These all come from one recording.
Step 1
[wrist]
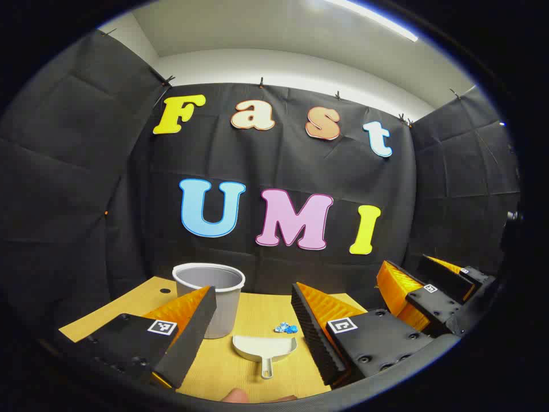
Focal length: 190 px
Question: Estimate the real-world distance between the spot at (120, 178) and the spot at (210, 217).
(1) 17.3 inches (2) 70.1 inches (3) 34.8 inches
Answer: (1)

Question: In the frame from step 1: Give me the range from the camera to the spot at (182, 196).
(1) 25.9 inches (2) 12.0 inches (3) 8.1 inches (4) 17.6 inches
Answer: (1)

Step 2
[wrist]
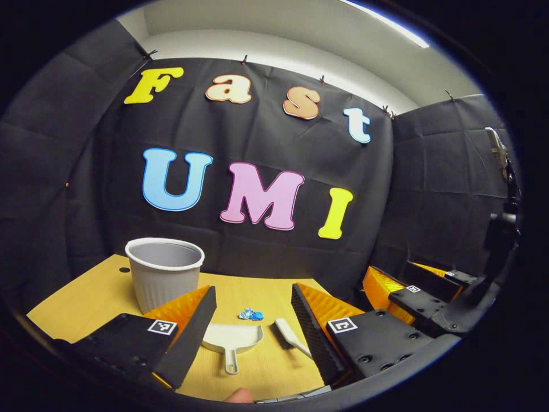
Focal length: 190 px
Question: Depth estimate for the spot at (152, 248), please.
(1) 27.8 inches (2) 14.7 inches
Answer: (2)

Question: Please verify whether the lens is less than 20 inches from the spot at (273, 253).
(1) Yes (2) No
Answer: (2)

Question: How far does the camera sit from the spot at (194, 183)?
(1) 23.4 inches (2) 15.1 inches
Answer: (1)

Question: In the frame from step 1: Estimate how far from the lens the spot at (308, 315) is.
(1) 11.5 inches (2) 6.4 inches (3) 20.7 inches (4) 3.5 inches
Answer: (4)

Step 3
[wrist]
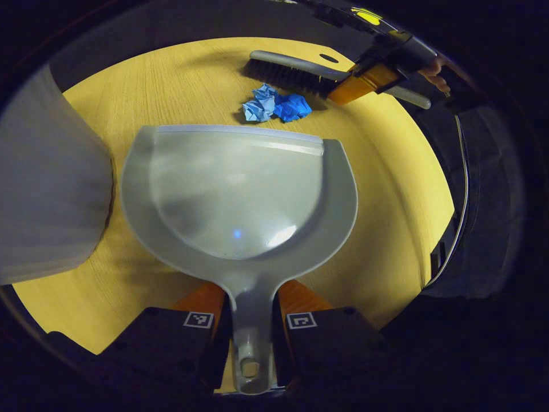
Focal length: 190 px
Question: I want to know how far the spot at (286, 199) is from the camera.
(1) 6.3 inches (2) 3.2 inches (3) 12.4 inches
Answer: (1)

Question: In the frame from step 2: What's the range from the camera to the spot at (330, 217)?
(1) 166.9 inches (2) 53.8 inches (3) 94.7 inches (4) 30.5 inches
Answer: (4)

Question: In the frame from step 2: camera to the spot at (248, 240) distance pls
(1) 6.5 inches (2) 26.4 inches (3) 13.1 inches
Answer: (2)

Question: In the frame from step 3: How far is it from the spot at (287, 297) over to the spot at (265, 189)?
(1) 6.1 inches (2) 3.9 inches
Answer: (2)

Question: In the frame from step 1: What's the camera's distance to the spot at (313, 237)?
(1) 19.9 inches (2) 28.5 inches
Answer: (2)

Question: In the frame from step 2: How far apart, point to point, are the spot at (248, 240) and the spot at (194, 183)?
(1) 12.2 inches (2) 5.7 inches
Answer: (1)

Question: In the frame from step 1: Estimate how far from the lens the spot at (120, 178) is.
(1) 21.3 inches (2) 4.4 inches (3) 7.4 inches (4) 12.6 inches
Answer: (1)

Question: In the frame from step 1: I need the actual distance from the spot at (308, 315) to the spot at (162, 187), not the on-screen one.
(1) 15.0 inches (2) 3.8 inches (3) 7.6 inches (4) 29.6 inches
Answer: (4)

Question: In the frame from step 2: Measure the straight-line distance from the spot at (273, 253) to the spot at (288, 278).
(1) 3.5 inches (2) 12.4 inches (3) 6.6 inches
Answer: (3)

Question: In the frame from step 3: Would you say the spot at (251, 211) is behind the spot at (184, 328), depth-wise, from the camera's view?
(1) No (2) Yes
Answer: (2)

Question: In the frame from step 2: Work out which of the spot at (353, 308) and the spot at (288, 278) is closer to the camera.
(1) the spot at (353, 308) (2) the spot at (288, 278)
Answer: (1)

